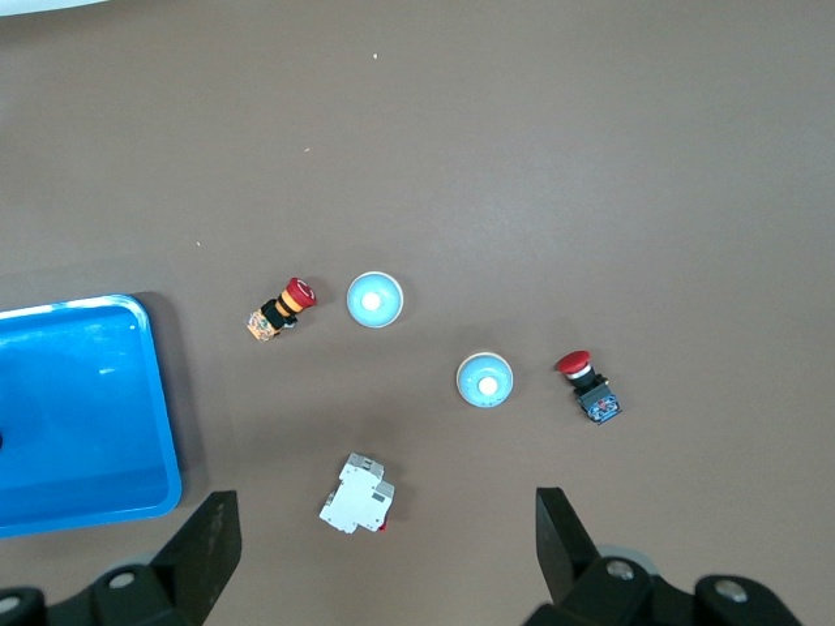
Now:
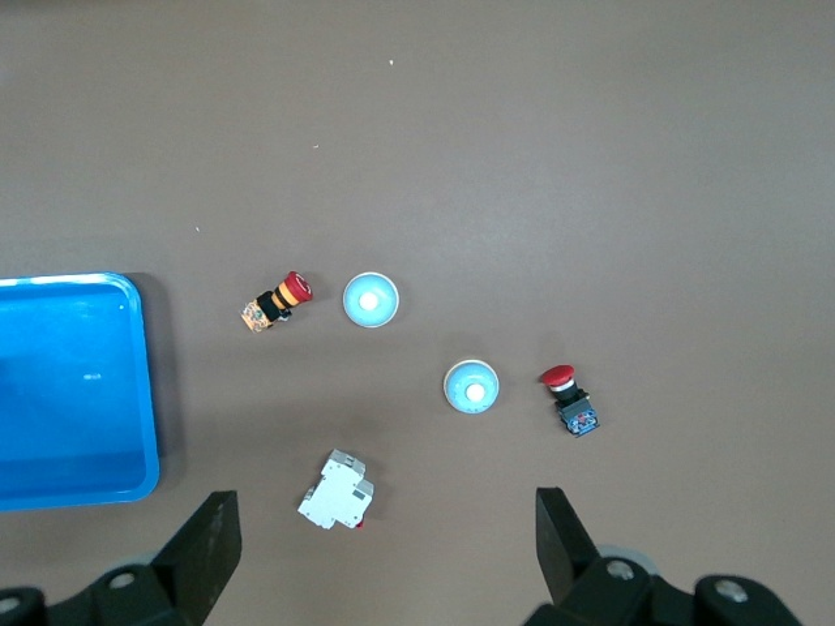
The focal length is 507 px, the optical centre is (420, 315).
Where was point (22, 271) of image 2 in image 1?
[37, 300]
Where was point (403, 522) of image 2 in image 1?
[427, 522]
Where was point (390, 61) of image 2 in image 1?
[374, 55]
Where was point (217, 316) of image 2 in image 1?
[225, 328]
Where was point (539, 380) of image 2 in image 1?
[555, 368]
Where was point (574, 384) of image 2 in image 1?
[591, 369]
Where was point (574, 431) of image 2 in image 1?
[595, 418]
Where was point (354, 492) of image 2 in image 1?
[373, 495]
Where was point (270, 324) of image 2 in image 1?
[276, 332]
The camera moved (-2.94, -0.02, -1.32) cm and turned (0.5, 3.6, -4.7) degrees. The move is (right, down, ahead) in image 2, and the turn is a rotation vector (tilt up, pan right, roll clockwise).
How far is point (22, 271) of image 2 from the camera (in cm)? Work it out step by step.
Match in image 1: (37, 300)
Lens distortion: small
With the camera's turn undone = (37, 300) rotated by (-0.5, -3.6, 4.7) degrees = (-13, 269)
Parallax in x = -13 - 22 = -35 px
Pixels from centre = -13 - 420 = -433 px
Depth = (focal length * move right - pixels from centre * move ahead) / parallax = (507 * (-2.94) - (-433) * (-1.32)) / (-35) = (-1490.58 - 571.56) / (-35) = -2062.14 / (-35) = 58.9 cm
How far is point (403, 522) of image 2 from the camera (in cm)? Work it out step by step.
Match in image 1: (427, 522)
Lens distortion: small
With the camera's turn undone = (427, 522) rotated by (-0.5, -3.6, 4.7) degrees = (378, 526)
Parallax in x = 378 - 403 = -25 px
Pixels from centre = 378 - 420 = -42 px
Depth = (focal length * move right - pixels from centre * move ahead) / parallax = (507 * (-2.94) - (-42) * (-1.32)) / (-25) = (-1490.58 - 55.44) / (-25) = -1546.02 / (-25) = 61.8 cm
